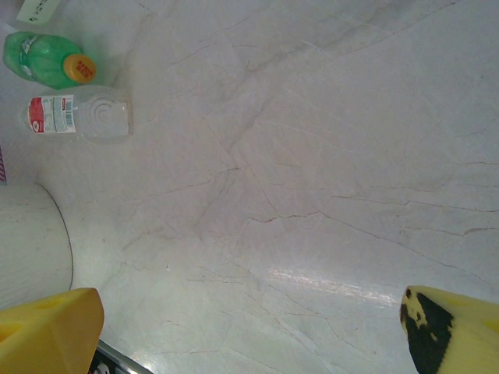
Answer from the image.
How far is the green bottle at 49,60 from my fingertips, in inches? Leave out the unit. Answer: 15.0
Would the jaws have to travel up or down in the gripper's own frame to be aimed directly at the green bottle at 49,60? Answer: up
